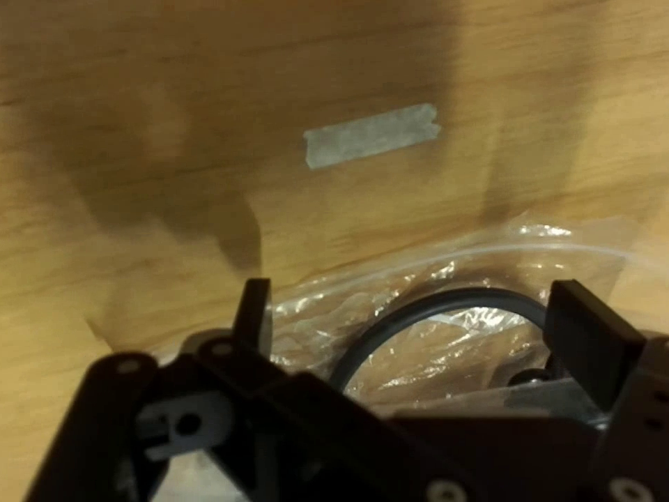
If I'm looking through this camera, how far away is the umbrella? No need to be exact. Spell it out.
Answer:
not in the image
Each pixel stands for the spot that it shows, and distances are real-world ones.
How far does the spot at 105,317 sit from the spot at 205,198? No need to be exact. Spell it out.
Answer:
six centimetres
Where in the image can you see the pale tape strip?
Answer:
373,135
